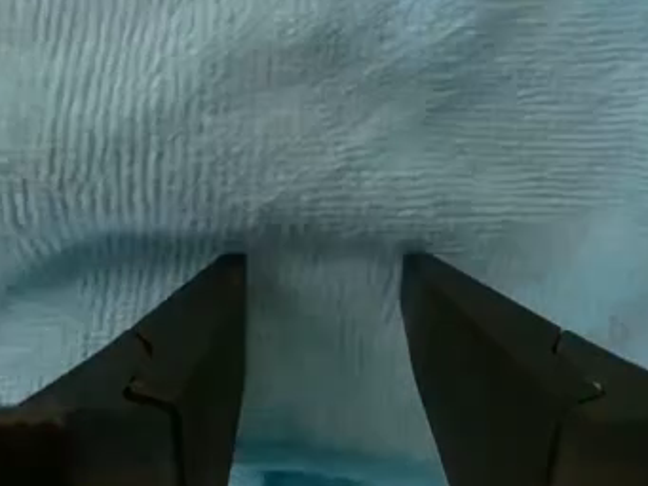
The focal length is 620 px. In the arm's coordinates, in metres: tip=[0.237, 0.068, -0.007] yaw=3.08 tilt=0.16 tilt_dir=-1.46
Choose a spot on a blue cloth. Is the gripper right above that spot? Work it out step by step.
Blue cloth: pixel (322, 48)
Where the gripper would land: (334, 276)
Gap right in the image ~ -0.003 m
Gap up in the image ~ 0.041 m
Image right, in the arm's axes = (cos(yaw), sin(yaw)) = (cos(3.08), sin(3.08)) = (-0.998, 0.062)
Image up, in the arm's axes = (-sin(yaw), cos(yaw)) = (-0.062, -0.998)
Move = gap right * image right + gap up * image up = -0.003 * (-0.998, 0.062) + 0.041 * (-0.062, -0.998) = (0.000, -0.041) m
Goal = tip + move = (0.237, 0.068) + (0.000, -0.041) = (0.237, 0.027) m
Distance to move = sqrt(0.000**2 + (-0.041)**2) = 0.041 m
Lined up (within 0.02 m)? 0.041 >= 0.02, so no
